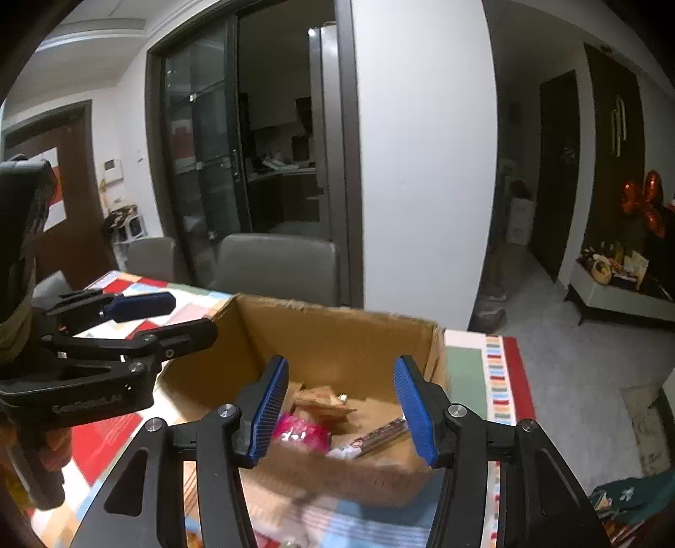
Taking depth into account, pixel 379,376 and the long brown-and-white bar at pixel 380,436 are 0.073 metres apart.
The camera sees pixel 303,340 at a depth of 0.294 metres.
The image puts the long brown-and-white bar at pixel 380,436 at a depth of 0.262 metres.
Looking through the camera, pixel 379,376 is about 0.290 metres away.
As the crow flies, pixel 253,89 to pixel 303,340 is 3.962 metres.
